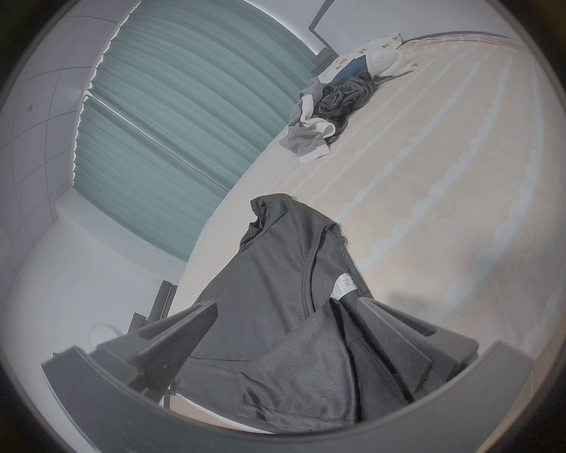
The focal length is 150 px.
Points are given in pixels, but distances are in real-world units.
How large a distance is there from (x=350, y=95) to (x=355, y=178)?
0.926ft

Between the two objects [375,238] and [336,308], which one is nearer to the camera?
[336,308]

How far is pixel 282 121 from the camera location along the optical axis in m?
1.369

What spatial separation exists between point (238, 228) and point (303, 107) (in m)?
0.418

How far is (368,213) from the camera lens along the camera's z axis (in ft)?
0.557

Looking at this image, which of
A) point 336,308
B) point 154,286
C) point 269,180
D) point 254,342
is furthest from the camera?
point 154,286

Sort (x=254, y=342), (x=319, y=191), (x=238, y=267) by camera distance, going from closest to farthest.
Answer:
(x=254, y=342), (x=319, y=191), (x=238, y=267)

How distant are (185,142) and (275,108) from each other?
101.4cm

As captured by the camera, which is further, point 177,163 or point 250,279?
point 177,163

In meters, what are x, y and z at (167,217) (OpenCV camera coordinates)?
(-1.642, -0.140, 1.871)

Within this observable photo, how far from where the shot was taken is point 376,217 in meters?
0.158

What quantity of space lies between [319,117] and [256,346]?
0.494 m

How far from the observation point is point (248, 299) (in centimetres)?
25.2

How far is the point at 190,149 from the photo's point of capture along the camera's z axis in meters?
1.412

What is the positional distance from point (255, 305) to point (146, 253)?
9.201 feet

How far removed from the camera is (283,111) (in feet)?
4.311

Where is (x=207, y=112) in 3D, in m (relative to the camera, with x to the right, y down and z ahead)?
(-0.755, -1.142, 1.206)

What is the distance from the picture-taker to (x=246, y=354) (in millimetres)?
182

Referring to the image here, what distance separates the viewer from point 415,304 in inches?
3.53

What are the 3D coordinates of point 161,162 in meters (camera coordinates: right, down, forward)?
(-1.423, -0.755, 1.424)

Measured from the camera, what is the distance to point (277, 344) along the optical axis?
14.5cm

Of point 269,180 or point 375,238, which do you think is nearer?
point 375,238

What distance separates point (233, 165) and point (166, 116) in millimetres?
929
